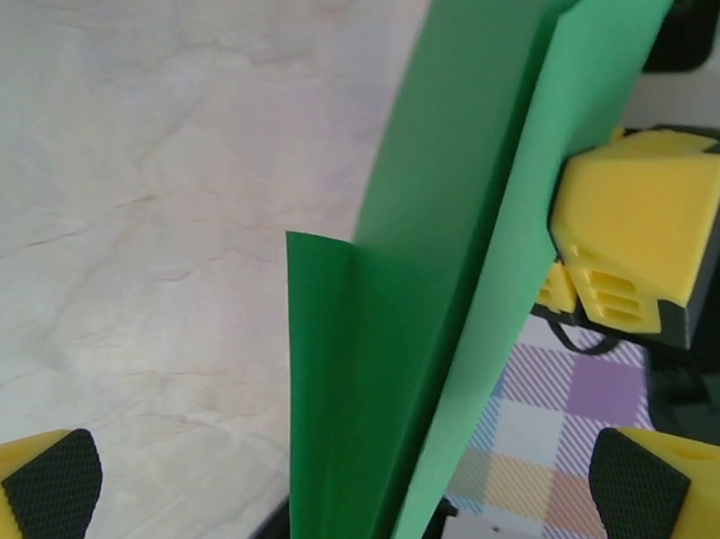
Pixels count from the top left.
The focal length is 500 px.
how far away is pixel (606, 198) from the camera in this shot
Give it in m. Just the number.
0.105
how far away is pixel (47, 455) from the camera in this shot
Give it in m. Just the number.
0.077
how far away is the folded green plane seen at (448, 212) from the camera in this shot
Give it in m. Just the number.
0.097
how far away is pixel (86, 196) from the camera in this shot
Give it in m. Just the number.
0.213
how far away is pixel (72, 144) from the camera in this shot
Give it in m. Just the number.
0.202
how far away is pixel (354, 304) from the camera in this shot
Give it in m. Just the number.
0.113
